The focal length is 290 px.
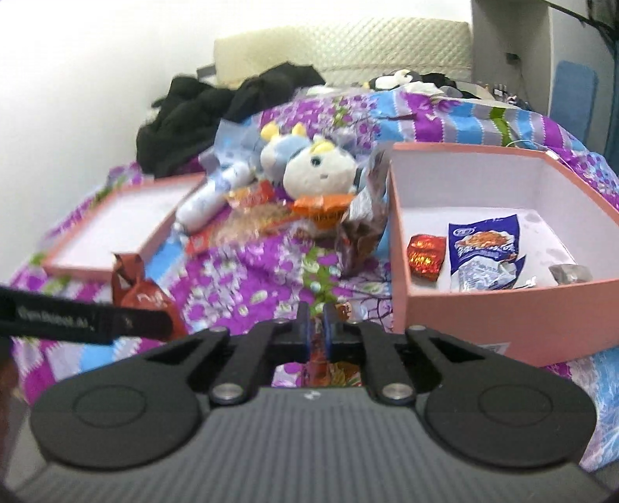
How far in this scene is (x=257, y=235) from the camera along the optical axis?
46.7 centimetres

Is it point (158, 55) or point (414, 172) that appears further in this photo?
point (158, 55)

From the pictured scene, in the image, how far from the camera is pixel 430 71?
1.569 meters

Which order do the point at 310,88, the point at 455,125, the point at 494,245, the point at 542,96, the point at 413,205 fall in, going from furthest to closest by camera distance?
the point at 542,96, the point at 310,88, the point at 455,125, the point at 413,205, the point at 494,245

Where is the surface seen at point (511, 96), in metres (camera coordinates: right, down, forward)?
(1.501, -1.129, 1.519)

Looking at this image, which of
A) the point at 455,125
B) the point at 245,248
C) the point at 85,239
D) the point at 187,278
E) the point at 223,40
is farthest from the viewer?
the point at 223,40

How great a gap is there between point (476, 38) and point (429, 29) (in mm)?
373

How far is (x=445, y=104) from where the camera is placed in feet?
2.207

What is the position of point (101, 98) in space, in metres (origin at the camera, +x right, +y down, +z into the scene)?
(-1.239, -0.883, 1.195)

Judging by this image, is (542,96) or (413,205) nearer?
(413,205)

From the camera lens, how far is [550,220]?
1.238 ft

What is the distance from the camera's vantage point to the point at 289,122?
68.9 centimetres

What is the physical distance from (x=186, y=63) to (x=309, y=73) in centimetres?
138.4

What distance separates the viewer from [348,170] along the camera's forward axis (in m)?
0.461

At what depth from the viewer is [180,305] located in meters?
0.357

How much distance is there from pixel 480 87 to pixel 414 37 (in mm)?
563

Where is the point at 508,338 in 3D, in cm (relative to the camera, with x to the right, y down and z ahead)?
(15.7, 7.1, 18.2)

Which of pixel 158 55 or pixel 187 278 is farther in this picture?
pixel 158 55

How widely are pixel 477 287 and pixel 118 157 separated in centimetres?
190.7

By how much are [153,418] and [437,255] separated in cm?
37.9

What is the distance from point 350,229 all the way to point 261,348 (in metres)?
0.301

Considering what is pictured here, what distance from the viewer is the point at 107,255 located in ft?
1.593

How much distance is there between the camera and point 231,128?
62.2 centimetres
